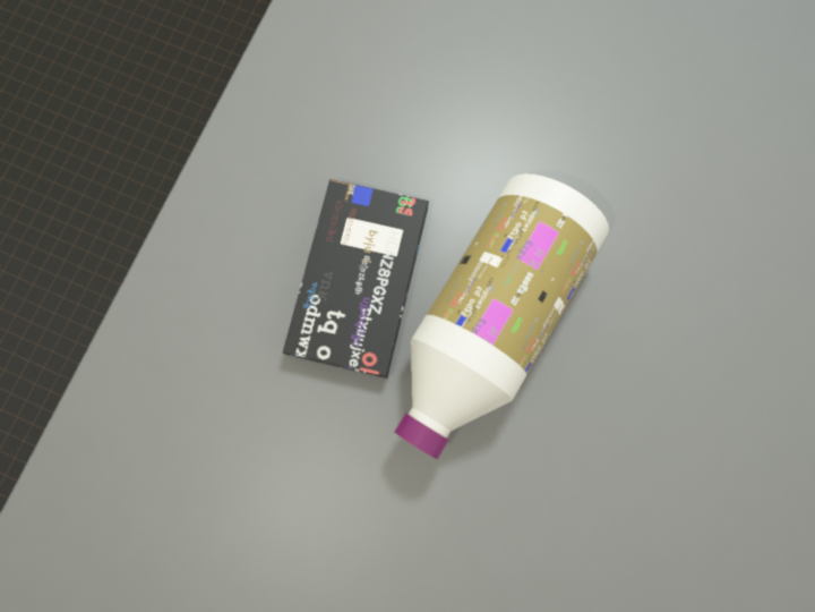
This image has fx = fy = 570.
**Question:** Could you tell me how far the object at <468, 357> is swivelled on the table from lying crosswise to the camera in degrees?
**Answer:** 58°.

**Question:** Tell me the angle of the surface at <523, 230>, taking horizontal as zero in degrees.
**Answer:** 19°.

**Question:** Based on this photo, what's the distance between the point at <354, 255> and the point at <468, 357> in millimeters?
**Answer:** 109 mm.

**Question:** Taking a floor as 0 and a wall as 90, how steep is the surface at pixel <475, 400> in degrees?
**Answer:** 46°.

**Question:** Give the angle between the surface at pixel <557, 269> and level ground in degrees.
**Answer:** 28°.

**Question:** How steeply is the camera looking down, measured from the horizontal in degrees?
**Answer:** 80°.

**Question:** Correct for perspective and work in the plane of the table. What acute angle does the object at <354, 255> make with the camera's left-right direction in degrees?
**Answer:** 77°.

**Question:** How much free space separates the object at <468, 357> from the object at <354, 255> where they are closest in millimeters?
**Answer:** 13 mm.

